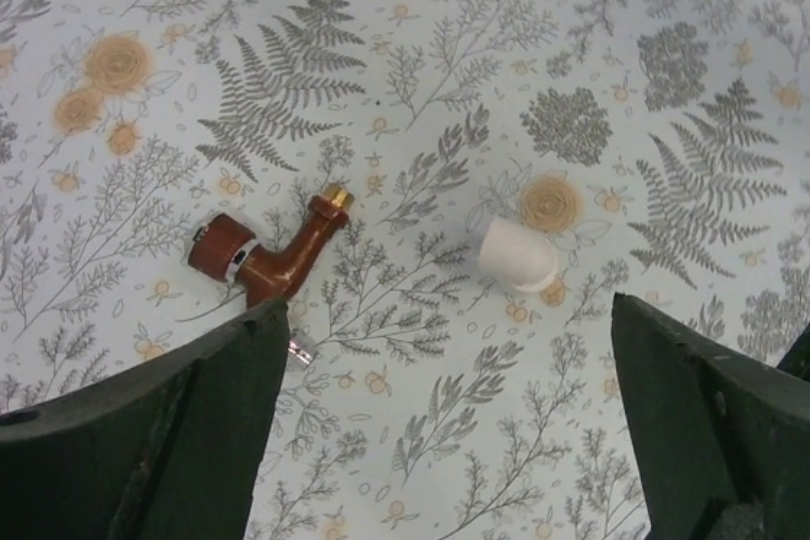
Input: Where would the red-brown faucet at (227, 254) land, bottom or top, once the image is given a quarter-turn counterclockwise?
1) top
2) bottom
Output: 2
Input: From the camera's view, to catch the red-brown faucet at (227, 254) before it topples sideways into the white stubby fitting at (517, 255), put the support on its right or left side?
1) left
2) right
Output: 2
